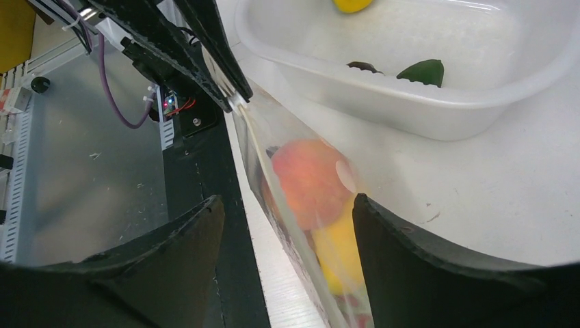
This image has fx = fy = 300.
**Please verify whether the lens is less than 14 centimeters from the spot at [407, 93]. Reply YES or NO.**
NO

**Please verify whether the lens is less than 20 centimeters from the spot at [430, 214]. Reply YES or NO.**
NO

**Please verify whether the lens is less than 2.3 centimeters from the spot at [37, 291]. Reply YES or NO.**
NO

**Please verify whether the lens is less than 19 centimeters from the spot at [412, 165]. Reply YES or NO.**
NO

**Please verify whether the lens is less than 100 centimeters from the spot at [52, 181]. Reply YES or NO.**
YES

**Please verify whether the lens is less than 30 centimeters from the spot at [209, 92]. Reply YES or NO.**
YES

